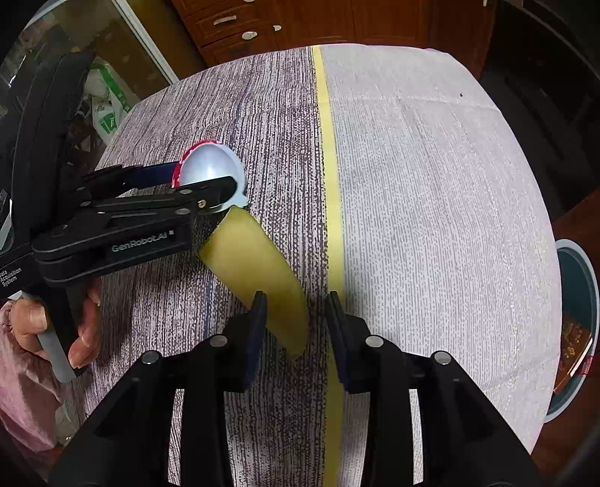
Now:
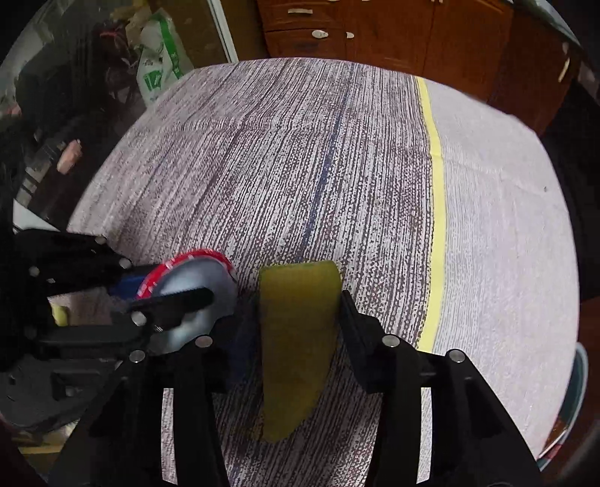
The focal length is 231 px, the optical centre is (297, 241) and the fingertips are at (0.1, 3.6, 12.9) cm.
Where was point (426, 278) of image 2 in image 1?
[321, 197]
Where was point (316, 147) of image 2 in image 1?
[222, 132]
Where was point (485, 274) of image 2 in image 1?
[387, 179]
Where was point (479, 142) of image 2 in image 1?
[373, 77]
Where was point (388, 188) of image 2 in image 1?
[280, 141]
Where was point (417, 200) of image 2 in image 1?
[306, 141]
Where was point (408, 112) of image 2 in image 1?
[301, 78]
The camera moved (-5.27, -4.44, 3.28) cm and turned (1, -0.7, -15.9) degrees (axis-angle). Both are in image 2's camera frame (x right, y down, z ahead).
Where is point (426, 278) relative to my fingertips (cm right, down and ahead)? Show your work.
In image 1: (321, 197)
Lens distortion: too large to triangulate
Depth by eye ≈ 12.3 cm
Right of the camera ≈ 7.9 cm
Down from the camera ≈ 2.2 cm
From the fingertips = (right, down, depth) − fingertips = (7.9, 2.2, 12.3) − (0.1, 3.6, 12.9) = (7.8, -1.4, -0.6) cm
Between the fingers? no
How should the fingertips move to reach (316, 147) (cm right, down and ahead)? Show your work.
In image 1: (222, 132)
Lens distortion: too large to triangulate
Depth by eye ≈ 16.9 cm
Right of the camera ≈ 1.5 cm
Down from the camera ≈ -7.4 cm
From the fingertips = (right, down, depth) − fingertips = (1.5, -7.4, 16.9) − (0.1, 3.6, 12.9) = (1.4, -11.0, 4.0) cm
Between the fingers? no
